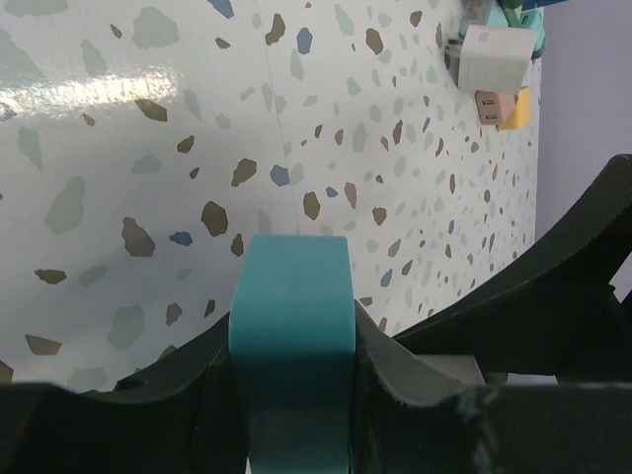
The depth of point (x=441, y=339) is 15.8 cm.
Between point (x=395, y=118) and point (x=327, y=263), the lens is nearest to point (x=327, y=263).
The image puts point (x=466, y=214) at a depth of 43.1 cm.
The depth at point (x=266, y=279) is 10.2 cm.
